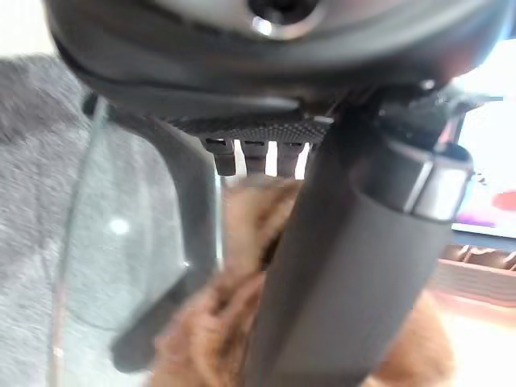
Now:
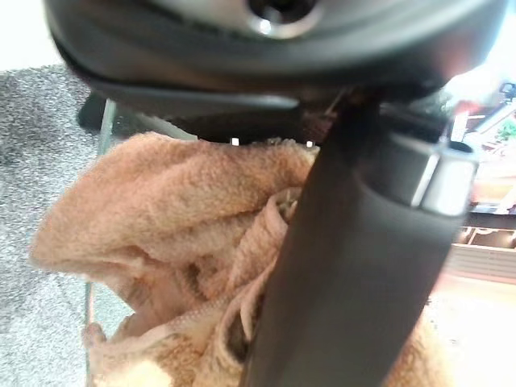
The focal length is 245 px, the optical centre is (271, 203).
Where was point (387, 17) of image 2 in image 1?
on the gripper
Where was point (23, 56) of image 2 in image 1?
[36, 41]
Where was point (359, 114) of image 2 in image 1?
on the gripper
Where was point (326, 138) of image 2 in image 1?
on the gripper
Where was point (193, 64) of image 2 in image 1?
on the gripper
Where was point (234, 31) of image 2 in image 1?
on the gripper
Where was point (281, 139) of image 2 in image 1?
moved
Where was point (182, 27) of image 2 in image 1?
on the gripper
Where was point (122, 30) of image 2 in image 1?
on the gripper
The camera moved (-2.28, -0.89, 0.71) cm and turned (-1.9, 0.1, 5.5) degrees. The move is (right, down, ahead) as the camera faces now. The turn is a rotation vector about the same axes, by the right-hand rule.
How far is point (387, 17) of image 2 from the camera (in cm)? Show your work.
In image 1: it moves with the camera, so can't triangulate
Estimated depth ≈ 4.2 cm
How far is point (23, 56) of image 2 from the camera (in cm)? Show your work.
In image 1: (36, 41)
Lens distortion: too large to triangulate
Estimated depth ≈ 43.8 cm
